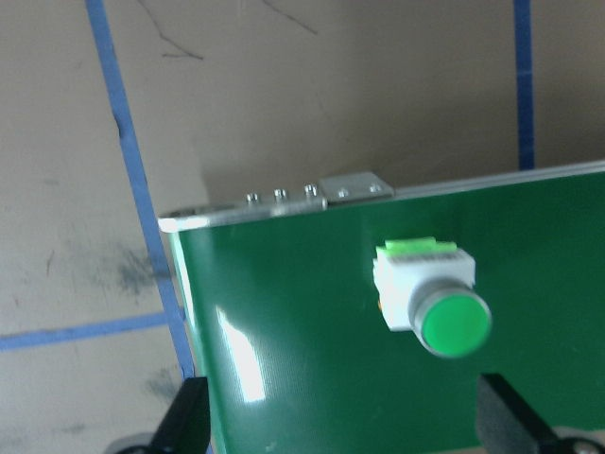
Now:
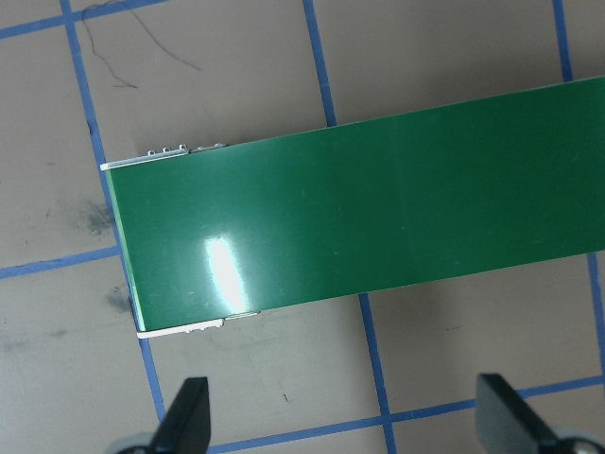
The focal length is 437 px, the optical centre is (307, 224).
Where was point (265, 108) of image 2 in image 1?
[420, 107]
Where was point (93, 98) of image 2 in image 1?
[123, 73]
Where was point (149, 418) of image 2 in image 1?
out of view
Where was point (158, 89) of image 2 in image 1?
[240, 63]
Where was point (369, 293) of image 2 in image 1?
hidden
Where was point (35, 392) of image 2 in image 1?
out of view
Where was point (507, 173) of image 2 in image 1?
out of view
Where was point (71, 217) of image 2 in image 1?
[89, 267]
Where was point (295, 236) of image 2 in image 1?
[491, 351]
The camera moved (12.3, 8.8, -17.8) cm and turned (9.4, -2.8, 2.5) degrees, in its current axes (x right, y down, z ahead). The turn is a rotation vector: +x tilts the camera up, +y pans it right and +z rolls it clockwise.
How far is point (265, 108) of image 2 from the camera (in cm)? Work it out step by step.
In image 1: (420, 107)
Lens distortion: small
With the camera's turn undone = (420, 107) rotated by (-9.4, 2.8, -2.5) degrees = (436, 175)
Parallax in x = 436 - 265 = 171 px
Pixels from centre = 436 - 307 = 129 px
Depth = (focal length × move right - pixels from centre × move ahead) / parallax = (437 × 12.3 - 129 × (-17.8)) / 171 = (5375.1 - (-2296.2)) / 171 = 7671.3 / 171 = 44.9 cm
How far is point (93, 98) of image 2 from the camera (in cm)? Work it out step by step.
In image 1: (123, 73)
Lens distortion: small
With the camera's turn undone = (123, 73) rotated by (-9.4, 2.8, -2.5) degrees = (150, 159)
Parallax in y = 159 - 98 = 61 px
Pixels from centre = 159 - 224 = -65 px
Depth = (focal length × move down - pixels from centre × move ahead) / parallax = (437 × 8.8 - (-65) × (-17.8)) / 61 = (3845.6 - 1157) / 61 = 2688.6 / 61 = 44.1 cm
